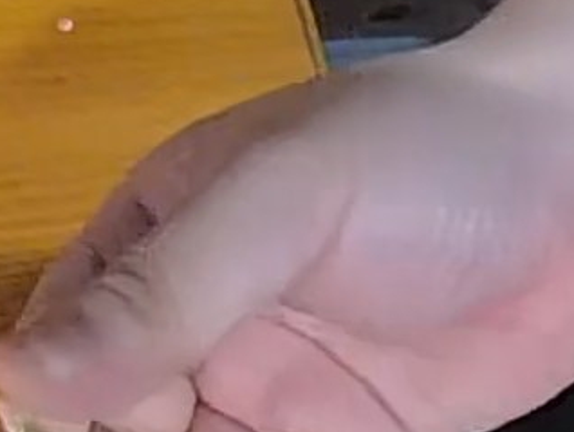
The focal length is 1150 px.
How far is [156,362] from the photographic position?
197 millimetres

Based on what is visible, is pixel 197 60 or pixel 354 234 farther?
pixel 197 60

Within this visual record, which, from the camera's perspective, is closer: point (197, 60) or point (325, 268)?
point (325, 268)

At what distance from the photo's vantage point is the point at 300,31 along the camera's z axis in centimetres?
36.1

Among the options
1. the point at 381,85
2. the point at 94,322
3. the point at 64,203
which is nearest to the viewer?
the point at 94,322

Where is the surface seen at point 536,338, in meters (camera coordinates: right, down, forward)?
(0.052, 0.025, 0.246)

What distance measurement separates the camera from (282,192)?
0.679ft

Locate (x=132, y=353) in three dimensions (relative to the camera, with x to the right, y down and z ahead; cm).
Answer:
(-2.6, 2.3, 19.6)

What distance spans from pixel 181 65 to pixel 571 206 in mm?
160

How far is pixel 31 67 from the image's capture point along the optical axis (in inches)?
14.05

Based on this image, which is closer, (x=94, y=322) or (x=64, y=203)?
(x=94, y=322)

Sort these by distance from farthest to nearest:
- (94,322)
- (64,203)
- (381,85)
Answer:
(64,203)
(381,85)
(94,322)

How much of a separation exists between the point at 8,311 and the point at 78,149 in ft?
0.17

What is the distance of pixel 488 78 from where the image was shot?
0.740 feet

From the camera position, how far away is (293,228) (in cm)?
20.7

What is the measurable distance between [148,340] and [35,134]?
16.7cm

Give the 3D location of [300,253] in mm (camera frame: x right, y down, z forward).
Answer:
(2, 7, 208)

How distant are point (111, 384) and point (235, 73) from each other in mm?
181

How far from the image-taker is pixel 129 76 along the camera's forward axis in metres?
0.36

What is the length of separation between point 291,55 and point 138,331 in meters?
0.18

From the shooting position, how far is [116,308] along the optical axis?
0.20 m

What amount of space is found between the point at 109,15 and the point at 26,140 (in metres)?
0.05

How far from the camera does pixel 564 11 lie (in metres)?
0.25
